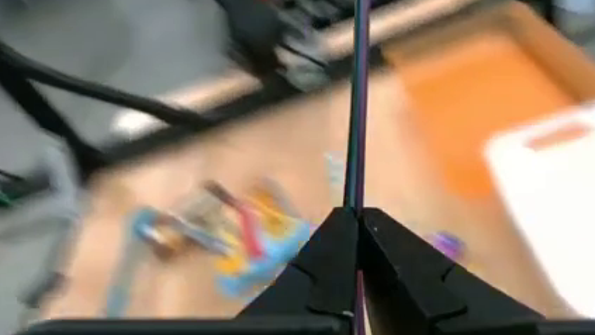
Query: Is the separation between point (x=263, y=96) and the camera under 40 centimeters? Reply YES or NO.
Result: NO.
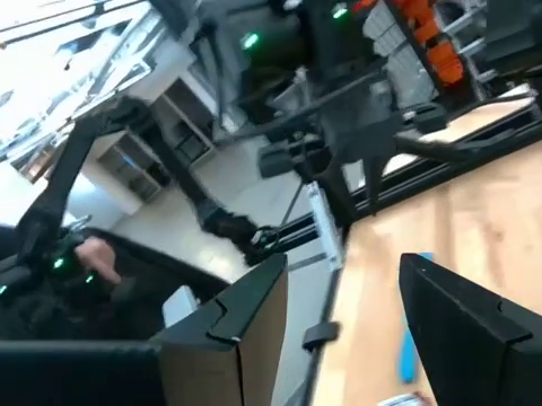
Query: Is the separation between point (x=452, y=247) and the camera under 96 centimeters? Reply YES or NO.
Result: YES.
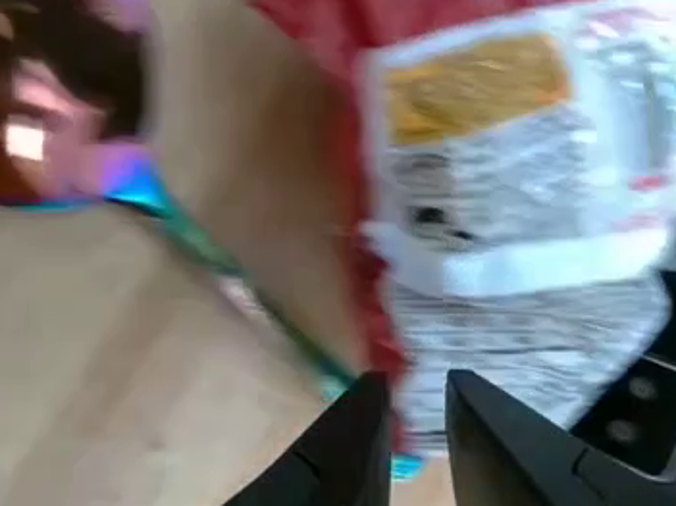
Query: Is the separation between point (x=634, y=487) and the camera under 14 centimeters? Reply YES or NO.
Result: YES.
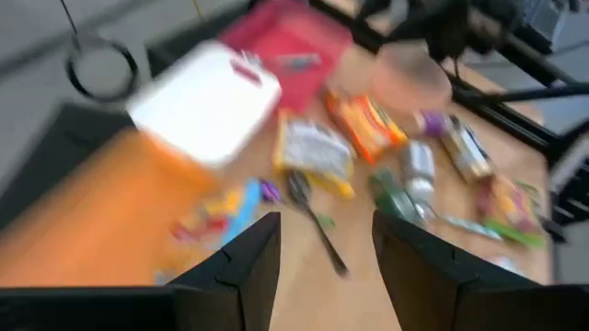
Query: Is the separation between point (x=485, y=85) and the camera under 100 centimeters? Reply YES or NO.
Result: YES.
